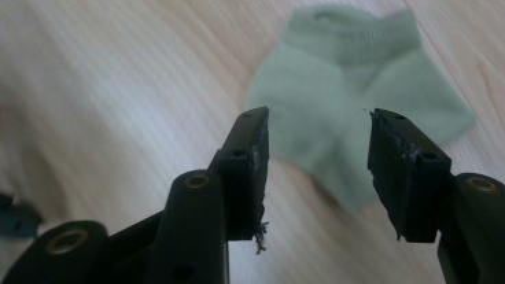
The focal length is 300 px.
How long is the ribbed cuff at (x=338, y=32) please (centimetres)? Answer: around 6.8 centimetres
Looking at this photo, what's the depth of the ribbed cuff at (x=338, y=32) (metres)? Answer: around 0.150 metres
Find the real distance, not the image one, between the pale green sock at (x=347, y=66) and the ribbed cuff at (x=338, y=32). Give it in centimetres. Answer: around 1.8 centimetres
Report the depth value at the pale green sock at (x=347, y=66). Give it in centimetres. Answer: around 15.2 centimetres
